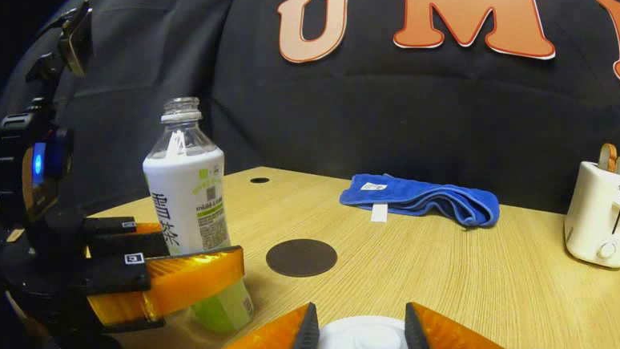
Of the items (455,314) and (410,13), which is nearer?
(455,314)

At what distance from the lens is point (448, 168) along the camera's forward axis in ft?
1.77

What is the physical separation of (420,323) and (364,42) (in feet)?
2.21

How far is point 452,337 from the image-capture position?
8.3cm

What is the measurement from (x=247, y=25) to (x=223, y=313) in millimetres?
1023

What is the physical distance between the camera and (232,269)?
0.17 meters

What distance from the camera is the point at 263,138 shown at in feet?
3.04

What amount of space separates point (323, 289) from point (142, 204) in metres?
0.65

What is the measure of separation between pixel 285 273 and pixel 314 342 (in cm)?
19.9

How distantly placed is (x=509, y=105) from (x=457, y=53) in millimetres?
171

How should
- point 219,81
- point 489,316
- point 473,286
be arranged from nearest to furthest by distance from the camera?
point 489,316, point 473,286, point 219,81

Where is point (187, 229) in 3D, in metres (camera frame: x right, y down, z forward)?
(-0.090, 0.042, 0.167)

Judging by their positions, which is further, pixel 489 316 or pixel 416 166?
pixel 416 166

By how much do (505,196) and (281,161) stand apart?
705 mm

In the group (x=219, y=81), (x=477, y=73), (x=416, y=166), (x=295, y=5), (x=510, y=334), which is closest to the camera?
(x=510, y=334)

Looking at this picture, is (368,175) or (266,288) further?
(368,175)

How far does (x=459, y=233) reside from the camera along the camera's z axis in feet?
1.25

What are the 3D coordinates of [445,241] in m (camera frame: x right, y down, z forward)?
(0.217, 0.121, 0.359)

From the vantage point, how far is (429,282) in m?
0.26

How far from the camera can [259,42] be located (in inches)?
31.74

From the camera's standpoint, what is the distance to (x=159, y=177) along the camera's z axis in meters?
0.15

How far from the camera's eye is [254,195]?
0.65m

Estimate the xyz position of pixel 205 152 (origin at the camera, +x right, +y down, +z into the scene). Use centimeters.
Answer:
(-7.3, -1.8, 16.8)
